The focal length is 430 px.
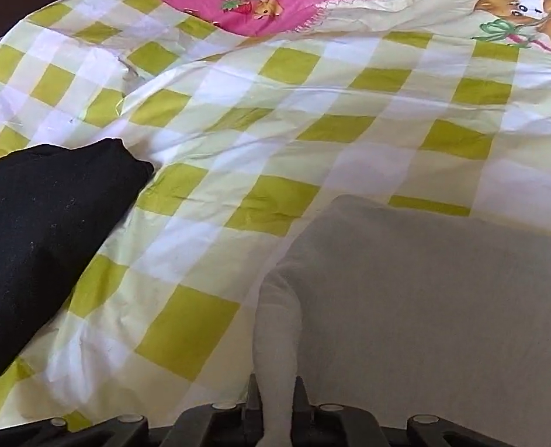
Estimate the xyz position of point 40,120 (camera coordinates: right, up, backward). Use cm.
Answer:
(-32.8, 15.5, -53.9)

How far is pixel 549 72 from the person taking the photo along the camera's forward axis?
0.390 meters

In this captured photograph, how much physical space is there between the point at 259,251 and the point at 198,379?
95mm

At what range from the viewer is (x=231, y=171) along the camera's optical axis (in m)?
0.368

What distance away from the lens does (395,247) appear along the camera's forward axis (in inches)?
8.09

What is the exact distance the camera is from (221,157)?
0.387 metres

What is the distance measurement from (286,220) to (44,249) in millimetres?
194

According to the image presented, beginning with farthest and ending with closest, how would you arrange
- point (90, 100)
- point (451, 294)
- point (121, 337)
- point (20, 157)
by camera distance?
point (90, 100) → point (20, 157) → point (121, 337) → point (451, 294)

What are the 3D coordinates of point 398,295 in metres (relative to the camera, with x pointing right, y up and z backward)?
(0.056, -0.032, -0.191)

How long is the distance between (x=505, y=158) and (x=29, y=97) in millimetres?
599

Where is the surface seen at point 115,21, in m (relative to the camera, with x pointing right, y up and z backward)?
(-0.247, 0.327, -0.602)

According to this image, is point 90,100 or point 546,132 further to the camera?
point 90,100

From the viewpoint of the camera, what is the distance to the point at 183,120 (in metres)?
0.464

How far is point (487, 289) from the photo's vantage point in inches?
7.38

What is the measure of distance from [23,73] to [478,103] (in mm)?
603

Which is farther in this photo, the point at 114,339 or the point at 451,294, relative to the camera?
the point at 114,339

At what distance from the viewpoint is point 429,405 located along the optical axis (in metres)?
0.158

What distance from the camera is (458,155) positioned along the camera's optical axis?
0.304 metres

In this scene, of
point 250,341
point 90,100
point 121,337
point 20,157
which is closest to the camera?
point 250,341

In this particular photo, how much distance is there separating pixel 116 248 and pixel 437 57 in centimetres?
40.1

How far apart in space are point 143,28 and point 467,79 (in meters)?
0.469

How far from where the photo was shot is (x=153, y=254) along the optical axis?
0.326 m

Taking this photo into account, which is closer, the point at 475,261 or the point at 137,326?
the point at 475,261
